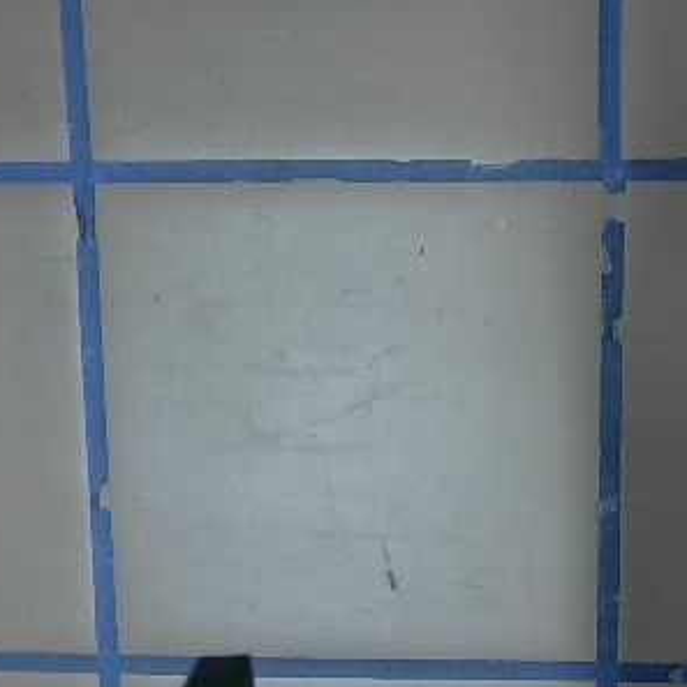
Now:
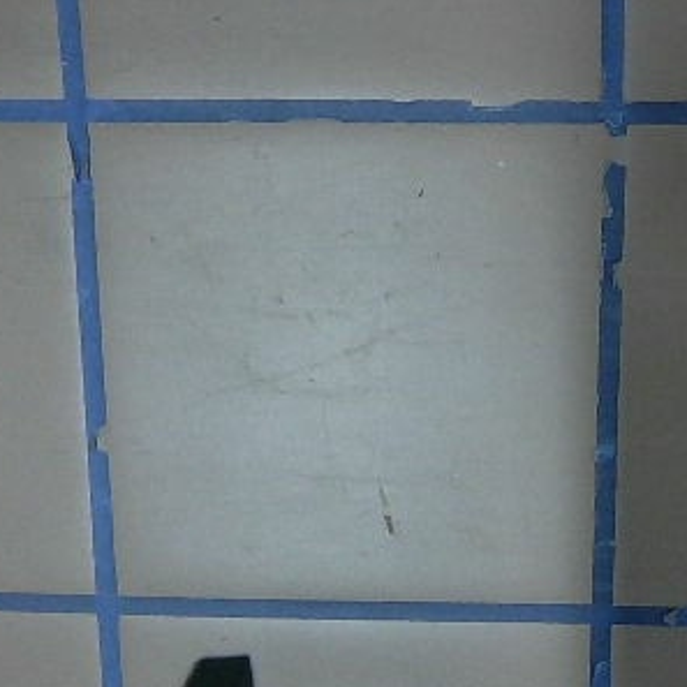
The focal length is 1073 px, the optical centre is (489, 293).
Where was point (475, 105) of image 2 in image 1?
[475, 163]
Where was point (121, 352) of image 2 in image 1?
[124, 410]
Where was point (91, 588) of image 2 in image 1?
[92, 647]
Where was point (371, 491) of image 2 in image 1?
[373, 548]
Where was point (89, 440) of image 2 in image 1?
[91, 498]
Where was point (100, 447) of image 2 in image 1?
[102, 505]
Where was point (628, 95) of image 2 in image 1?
[625, 153]
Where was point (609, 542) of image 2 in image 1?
[613, 598]
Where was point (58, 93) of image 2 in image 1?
[65, 155]
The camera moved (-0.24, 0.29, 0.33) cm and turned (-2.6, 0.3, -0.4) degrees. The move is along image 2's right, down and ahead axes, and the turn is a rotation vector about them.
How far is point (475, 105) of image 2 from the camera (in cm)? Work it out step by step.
Match in image 1: (475, 163)
Lens distortion: small
With the camera's turn undone = (475, 163) rotated by (2.6, -0.3, 0.4) degrees = (470, 113)
Disparity in y = 113 - 105 = 8 px, too small to triangulate
Estimated depth ≈ 46.7 cm
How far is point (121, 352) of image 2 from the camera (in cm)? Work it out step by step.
Match in image 1: (124, 410)
Lens distortion: small
With the camera's turn undone = (124, 410) rotated by (2.6, -0.3, 0.4) degrees = (119, 359)
Disparity in y = 359 - 352 = 7 px, too small to triangulate
Estimated depth ≈ 49.4 cm
